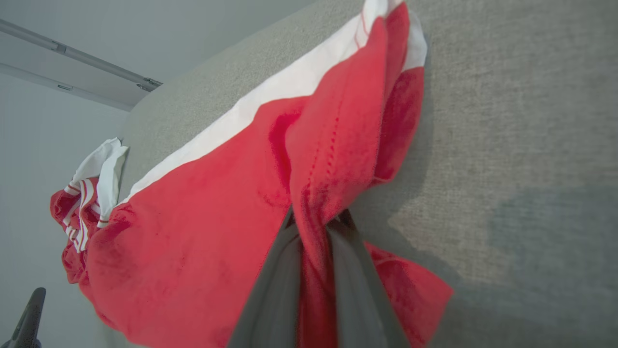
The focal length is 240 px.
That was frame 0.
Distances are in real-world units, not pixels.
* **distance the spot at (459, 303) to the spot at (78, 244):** 50.3cm.
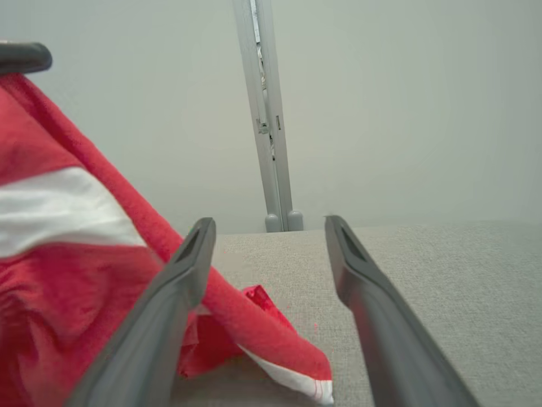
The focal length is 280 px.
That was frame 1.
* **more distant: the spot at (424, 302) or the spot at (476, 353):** The spot at (424, 302).
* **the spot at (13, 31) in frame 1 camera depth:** 54.6cm.
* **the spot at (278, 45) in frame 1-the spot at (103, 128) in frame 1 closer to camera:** The spot at (278, 45) in frame 1.
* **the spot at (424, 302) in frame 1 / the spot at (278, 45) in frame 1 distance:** 49.5cm.
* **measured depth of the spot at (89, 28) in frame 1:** 53.9cm.
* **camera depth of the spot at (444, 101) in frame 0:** 9.6cm.
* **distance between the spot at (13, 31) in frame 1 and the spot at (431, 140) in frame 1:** 91.3cm.
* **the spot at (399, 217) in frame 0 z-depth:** 9.7cm.
